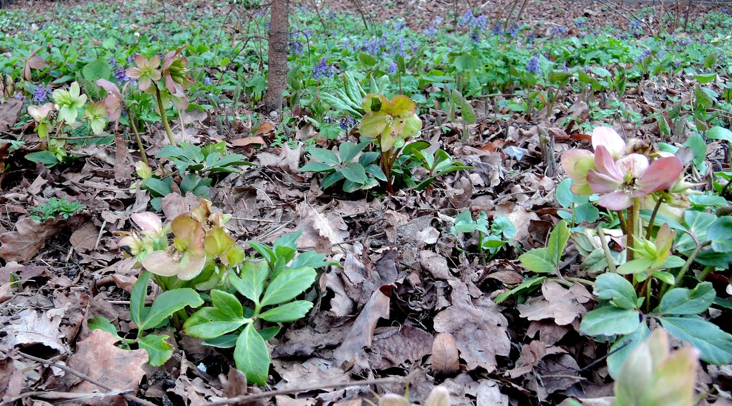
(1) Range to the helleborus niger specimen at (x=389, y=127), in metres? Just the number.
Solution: 0.736
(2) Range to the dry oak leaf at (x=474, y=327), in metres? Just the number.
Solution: 0.571
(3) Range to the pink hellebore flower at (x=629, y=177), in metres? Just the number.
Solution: 0.481
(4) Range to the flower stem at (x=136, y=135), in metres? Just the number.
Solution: 0.822
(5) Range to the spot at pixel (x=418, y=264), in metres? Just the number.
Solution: 0.646
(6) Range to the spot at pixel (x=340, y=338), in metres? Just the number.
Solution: 0.578
